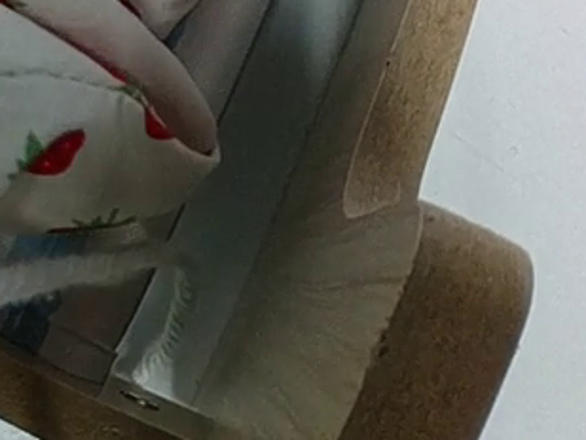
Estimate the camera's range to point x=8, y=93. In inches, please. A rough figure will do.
4 inches.
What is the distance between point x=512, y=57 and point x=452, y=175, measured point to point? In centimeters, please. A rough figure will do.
5 centimeters.
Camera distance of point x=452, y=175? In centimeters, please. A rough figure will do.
21 centimeters.
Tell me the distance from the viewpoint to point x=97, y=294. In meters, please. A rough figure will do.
0.12 meters.
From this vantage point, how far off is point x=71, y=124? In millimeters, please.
99 millimeters.
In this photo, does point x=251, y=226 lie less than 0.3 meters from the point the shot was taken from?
Yes.
